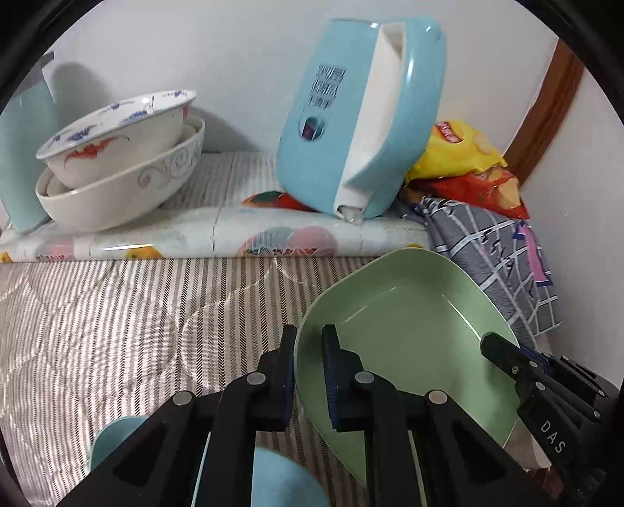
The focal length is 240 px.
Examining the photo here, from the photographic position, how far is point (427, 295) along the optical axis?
15.8 centimetres

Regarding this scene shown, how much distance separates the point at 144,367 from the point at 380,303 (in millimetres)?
170

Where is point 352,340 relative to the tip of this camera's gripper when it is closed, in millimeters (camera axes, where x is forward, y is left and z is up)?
(5, -27, -6)

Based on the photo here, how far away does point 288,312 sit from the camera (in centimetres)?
18.0

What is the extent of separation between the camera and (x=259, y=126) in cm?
28.1

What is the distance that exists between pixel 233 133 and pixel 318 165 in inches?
6.68

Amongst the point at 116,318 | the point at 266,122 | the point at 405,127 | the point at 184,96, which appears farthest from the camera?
the point at 266,122

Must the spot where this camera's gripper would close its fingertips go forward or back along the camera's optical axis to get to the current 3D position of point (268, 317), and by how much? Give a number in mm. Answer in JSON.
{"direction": "forward", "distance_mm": 44}

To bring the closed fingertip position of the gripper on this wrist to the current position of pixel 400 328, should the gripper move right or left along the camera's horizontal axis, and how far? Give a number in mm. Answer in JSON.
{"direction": "right", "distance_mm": 60}

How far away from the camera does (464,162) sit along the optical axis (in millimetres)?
246

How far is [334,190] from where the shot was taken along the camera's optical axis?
0.679 feet

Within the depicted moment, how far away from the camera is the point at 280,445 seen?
0.407 feet

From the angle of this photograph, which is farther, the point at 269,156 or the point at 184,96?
the point at 269,156

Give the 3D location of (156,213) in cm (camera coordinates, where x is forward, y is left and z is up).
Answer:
(19.2, 14.4, 5.4)

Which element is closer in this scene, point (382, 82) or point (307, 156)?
point (382, 82)

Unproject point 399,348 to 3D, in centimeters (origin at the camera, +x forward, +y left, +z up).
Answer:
(13.7, -5.7, -4.8)

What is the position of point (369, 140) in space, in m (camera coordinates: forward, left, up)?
(0.149, -0.044, 0.093)

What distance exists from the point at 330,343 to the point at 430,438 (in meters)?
0.061

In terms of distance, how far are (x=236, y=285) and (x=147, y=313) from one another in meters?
0.076

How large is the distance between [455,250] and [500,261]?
0.302 feet

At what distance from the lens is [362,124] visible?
0.502ft

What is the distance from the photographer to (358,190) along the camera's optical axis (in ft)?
0.633

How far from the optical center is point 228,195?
239 mm

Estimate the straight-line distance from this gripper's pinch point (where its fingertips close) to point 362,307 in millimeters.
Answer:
40

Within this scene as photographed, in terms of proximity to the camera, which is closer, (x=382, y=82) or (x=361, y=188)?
(x=382, y=82)

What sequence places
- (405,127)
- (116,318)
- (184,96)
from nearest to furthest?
(405,127) → (116,318) → (184,96)

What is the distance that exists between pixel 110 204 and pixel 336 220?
0.190 m
